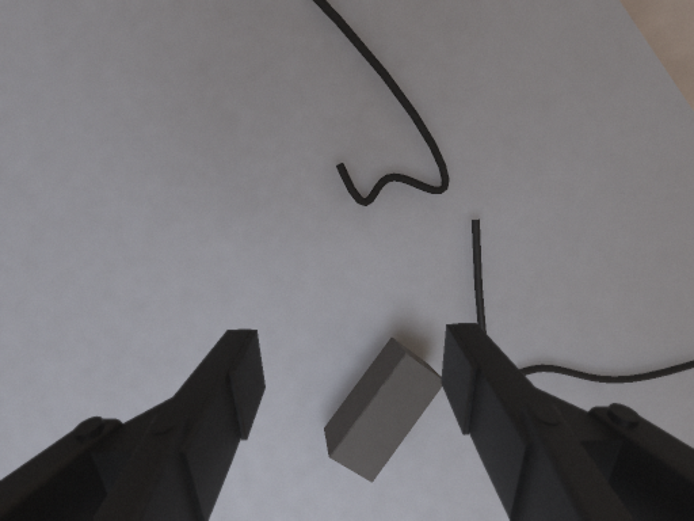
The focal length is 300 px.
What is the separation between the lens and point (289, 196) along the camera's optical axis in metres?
0.210

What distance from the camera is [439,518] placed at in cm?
26.0

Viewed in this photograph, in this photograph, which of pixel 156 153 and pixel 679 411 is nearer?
pixel 156 153

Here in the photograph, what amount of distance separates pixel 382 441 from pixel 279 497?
0.325 ft

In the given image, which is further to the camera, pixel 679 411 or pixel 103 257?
pixel 679 411

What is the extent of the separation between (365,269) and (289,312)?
65 mm

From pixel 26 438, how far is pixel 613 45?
0.526 metres

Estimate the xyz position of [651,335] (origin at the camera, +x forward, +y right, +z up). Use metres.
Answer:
(0.286, 0.294, -0.073)

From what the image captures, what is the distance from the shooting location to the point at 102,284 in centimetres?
19.3

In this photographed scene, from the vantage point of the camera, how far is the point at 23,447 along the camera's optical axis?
193 millimetres

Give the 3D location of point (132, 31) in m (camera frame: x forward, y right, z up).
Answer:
(0.183, -0.132, 0.141)

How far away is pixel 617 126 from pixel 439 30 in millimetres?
178

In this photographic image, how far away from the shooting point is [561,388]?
0.272 meters

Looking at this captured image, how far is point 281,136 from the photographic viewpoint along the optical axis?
0.673 feet

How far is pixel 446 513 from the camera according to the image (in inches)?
10.27

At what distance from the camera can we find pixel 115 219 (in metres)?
0.191
